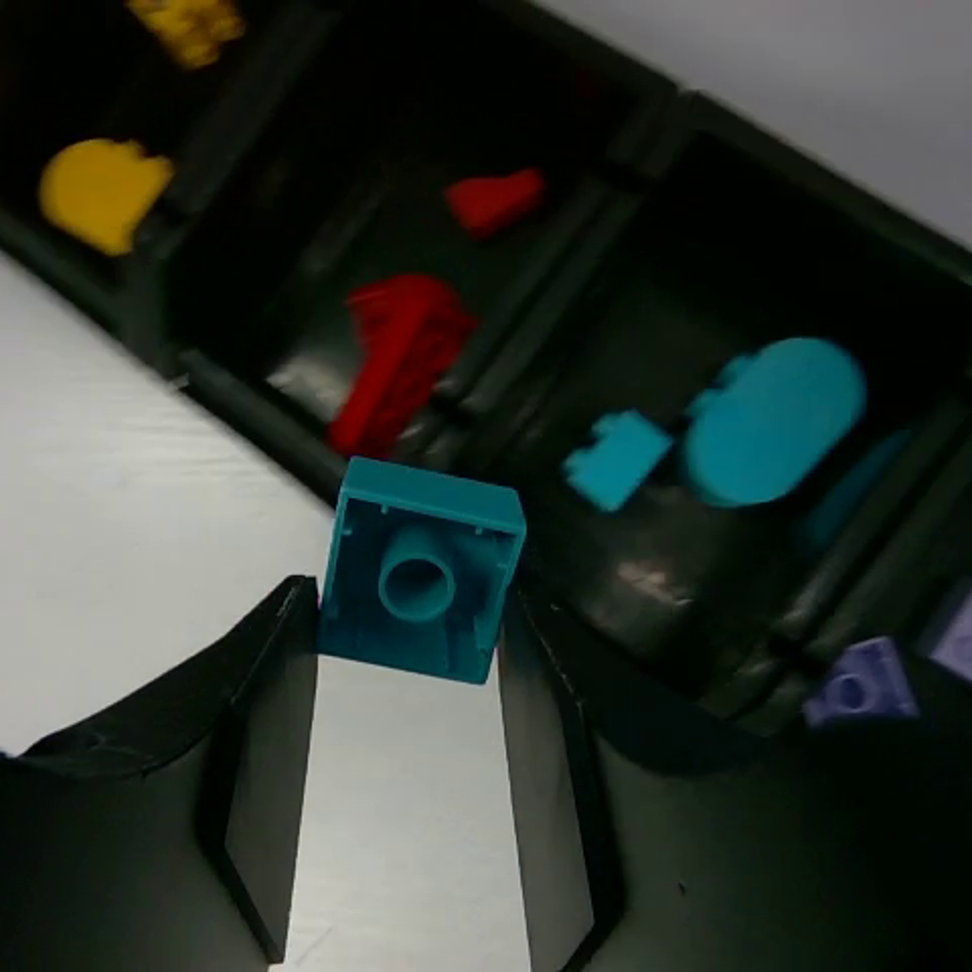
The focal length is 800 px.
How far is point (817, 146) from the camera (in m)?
0.312
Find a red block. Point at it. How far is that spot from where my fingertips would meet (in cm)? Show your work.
Where the fingertips would meet: at (406, 594), depth ≈ 14.9 cm
Red block: at (491, 203), depth ≈ 31.6 cm
Ahead = object depth - fingertip depth = 31.6 - 14.9 = 16.7 cm
Right of the fingertips ≈ 3.4 cm
Down from the fingertips ≈ -13.2 cm
Straight-line distance = sqrt(ahead^2 + right^2 + down^2) = sqrt(16.7^2 + 3.4^2 + (-13.2)^2) = 21.6 cm
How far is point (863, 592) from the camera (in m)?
0.220
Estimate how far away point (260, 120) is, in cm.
26.9
